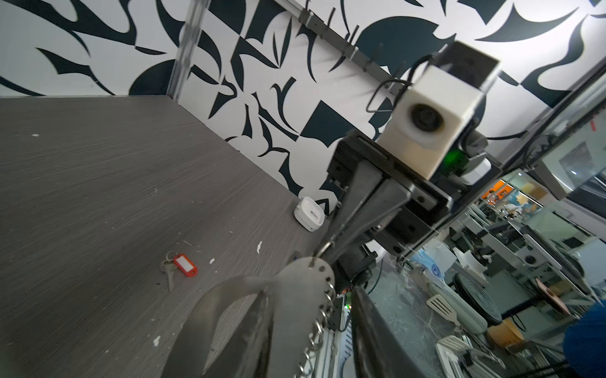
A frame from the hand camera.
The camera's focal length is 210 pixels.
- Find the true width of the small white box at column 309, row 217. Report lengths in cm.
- approximately 10.0 centimetres
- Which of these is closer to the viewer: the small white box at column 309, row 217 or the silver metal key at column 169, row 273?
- the silver metal key
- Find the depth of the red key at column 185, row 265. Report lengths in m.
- approximately 0.372 metres
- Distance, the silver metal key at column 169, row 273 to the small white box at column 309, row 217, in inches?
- approximately 14.4 inches
